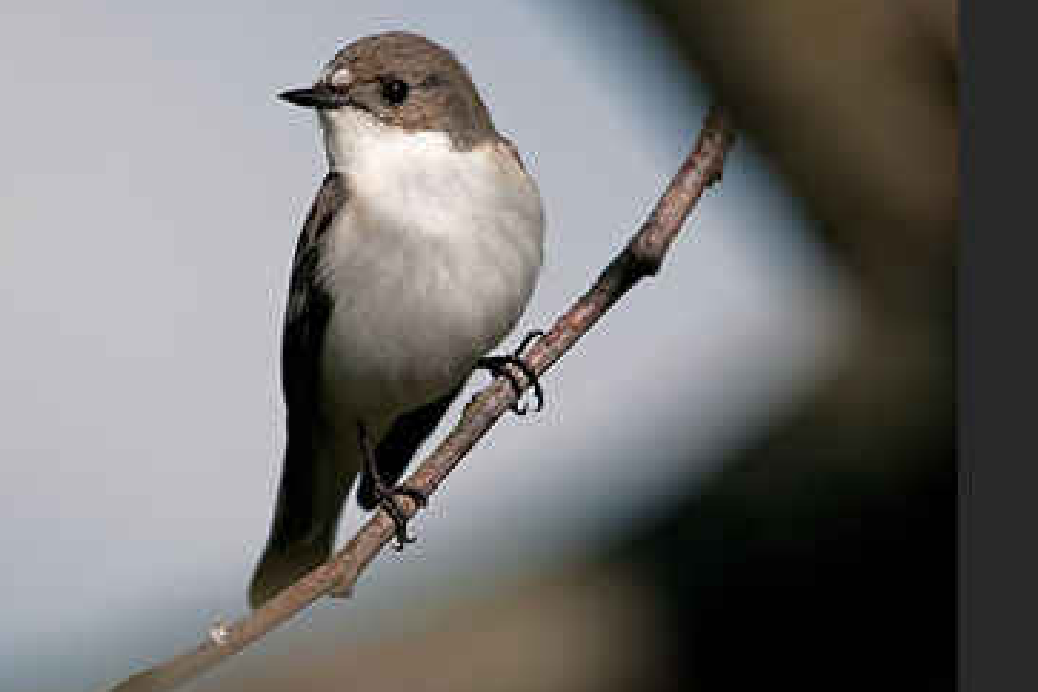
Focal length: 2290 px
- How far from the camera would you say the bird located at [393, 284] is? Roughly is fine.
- 46 cm
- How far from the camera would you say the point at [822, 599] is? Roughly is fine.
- 29 cm
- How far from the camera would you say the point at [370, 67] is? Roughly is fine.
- 45 cm
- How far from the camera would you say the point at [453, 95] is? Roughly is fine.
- 46 cm
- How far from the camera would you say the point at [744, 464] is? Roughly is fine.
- 29 cm
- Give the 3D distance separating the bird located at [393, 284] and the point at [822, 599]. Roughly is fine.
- 18 cm
